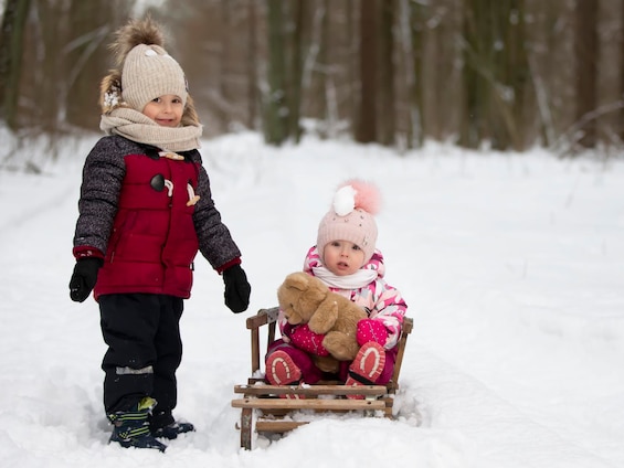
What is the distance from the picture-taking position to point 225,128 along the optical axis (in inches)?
1359

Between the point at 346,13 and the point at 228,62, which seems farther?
the point at 228,62

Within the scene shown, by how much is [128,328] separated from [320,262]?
1048mm

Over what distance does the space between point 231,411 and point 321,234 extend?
972 millimetres

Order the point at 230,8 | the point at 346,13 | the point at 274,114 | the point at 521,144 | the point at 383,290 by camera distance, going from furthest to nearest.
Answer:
the point at 230,8 > the point at 346,13 > the point at 274,114 > the point at 521,144 > the point at 383,290

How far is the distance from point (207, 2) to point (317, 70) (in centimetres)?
1684

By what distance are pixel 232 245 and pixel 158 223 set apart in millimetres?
391

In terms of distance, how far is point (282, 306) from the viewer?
141 inches

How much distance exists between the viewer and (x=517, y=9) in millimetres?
14751

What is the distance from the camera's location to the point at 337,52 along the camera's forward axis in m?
30.2

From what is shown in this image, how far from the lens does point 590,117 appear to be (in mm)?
12346

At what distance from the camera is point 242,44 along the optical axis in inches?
1507

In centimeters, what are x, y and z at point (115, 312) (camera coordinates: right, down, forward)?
(-84, 34, 327)

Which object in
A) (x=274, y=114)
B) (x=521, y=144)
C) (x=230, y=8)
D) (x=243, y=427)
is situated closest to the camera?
(x=243, y=427)

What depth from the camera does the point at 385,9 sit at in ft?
54.5

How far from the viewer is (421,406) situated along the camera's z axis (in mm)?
3542

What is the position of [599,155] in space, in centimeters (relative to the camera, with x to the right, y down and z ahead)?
(511, -141, 1356)

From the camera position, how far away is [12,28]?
1151 centimetres

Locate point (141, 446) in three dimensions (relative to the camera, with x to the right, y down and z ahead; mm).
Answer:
(-724, 905, 3237)

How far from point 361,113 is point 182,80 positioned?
13601 millimetres

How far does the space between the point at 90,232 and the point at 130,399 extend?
2.52 ft

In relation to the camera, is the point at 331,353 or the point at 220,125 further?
the point at 220,125

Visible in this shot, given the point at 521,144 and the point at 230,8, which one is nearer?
the point at 521,144
